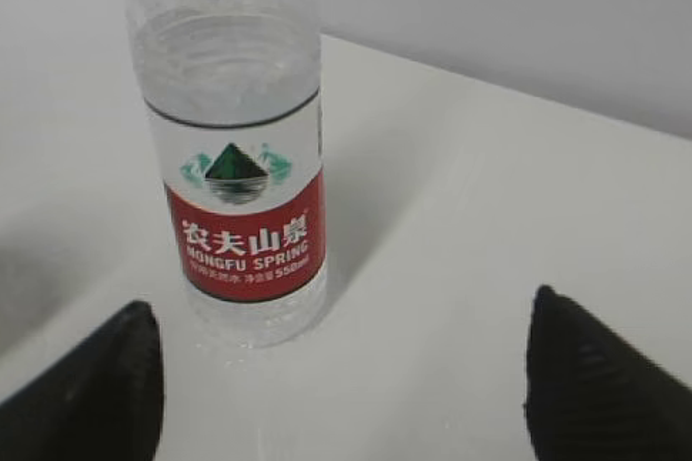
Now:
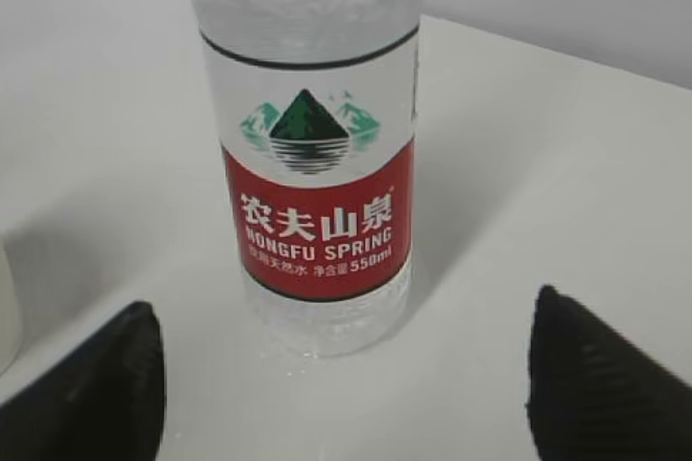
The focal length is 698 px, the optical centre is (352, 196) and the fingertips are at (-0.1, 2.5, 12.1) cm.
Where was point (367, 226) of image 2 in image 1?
[287, 241]
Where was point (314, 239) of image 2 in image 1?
[244, 253]
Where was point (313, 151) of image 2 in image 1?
[240, 187]
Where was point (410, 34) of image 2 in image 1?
[312, 97]
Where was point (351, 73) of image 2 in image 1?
[267, 129]
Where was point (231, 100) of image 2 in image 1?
[172, 151]
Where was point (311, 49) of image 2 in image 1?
[235, 113]
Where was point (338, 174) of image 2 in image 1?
[262, 203]
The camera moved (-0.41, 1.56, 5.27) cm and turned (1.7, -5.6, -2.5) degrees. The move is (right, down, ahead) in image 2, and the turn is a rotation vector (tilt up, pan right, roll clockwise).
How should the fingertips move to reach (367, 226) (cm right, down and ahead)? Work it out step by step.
Match in image 1: (287, 241)
Lens distortion: small
Corrected for the turn = (287, 241) rotated by (-1.7, 5.6, 2.5) degrees = (353, 260)
Disparity in y = 260 - 226 = 34 px
Pixels from centre = 260 - 196 = 64 px
Depth = (focal length · move down - pixels from centre · move ahead) / disparity = (698 · 1.56 - 64 · 5.27) / 34 = (1088.88 - 337.28) / 34 = 751.6 / 34 = 22.1 cm
Right of the camera = (x - centre x) · depth / focal length = (367 - 352) · 22.1 / 698 = 0.5 cm
Down from the camera = (y - centre y) · depth / focal length = (226 - 196) · 22.1 / 698 = 0.9 cm
From the fingertips = (right, down, depth) - fingertips = (0.5, 0.9, 22.1) - (-0.1, 2.5, 12.1) = (0.6, -1.6, 10.0) cm
Between the fingers? no
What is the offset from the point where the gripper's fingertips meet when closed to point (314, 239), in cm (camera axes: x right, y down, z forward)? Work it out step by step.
Match in image 1: (244, 253)
Lens distortion: small
Corrected for the turn = (244, 253) rotated by (-1.7, 5.6, 2.5) degrees = (310, 270)
Disparity in y = 270 - 239 = 31 px
Pixels from centre = 270 - 196 = 74 px
Depth = (focal length · move down - pixels from centre · move ahead) / disparity = (698 · 1.56 - 74 · 5.27) / 31 = (1088.88 - 389.98) / 31 = 698.9 / 31 = 22.5 cm
Right of the camera = (x - centre x) · depth / focal length = (314 - 352) · 22.5 / 698 = -1.2 cm
Down from the camera = (y - centre y) · depth / focal length = (239 - 196) · 22.5 / 698 = 1.4 cm
From the fingertips = (right, down, depth) - fingertips = (-1.2, 1.4, 22.5) - (-0.1, 2.5, 12.1) = (-1.1, -1.1, 10.4) cm
Between the fingers? no
